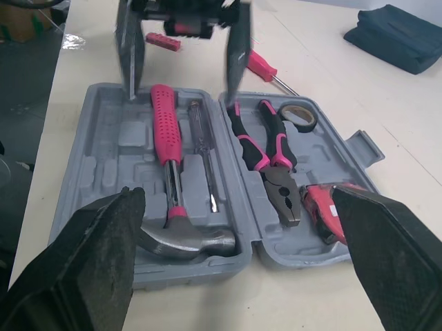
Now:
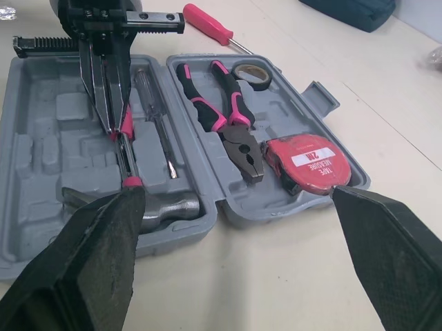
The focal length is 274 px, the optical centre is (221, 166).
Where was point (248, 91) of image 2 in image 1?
[292, 132]
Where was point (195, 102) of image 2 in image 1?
[241, 139]
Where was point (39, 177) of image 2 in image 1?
[97, 196]
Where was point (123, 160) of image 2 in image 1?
[171, 188]
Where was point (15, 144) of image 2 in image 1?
[81, 163]
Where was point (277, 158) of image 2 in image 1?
[315, 205]
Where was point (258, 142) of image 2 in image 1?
[298, 186]
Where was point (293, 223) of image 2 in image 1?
[325, 273]
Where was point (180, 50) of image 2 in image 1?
hidden
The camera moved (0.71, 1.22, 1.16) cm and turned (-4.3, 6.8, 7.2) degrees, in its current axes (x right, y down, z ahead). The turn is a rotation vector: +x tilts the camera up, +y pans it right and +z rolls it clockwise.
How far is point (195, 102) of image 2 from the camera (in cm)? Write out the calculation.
Same point in image 1: (241, 139)
Lens distortion: small
With the camera's turn undone = (241, 139) rotated by (4.3, -6.8, -7.2) degrees = (204, 118)
Disparity in y = 118 - 102 = 16 px
Pixels from centre = 118 - 166 = -48 px
Depth = (focal length · move down - pixels from centre · move ahead) / disparity = (274 · 1.22 - (-48) · 1.16) / 16 = (334.28 - (-55.68)) / 16 = 389.96 / 16 = 24.4 cm
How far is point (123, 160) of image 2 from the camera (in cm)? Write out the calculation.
Same point in image 1: (171, 188)
Lens distortion: small
With the camera's turn undone = (171, 188) rotated by (4.3, -6.8, -7.2) degrees = (139, 176)
Disparity in x = 139 - 123 = 16 px
Pixels from centre = 139 - 221 = -82 px
Depth = (focal length · move right - pixels from centre · move ahead) / disparity = (274 · 0.71 - (-82) · 1.16) / 16 = (194.54 - (-95.12)) / 16 = 289.66 / 16 = 18.1 cm
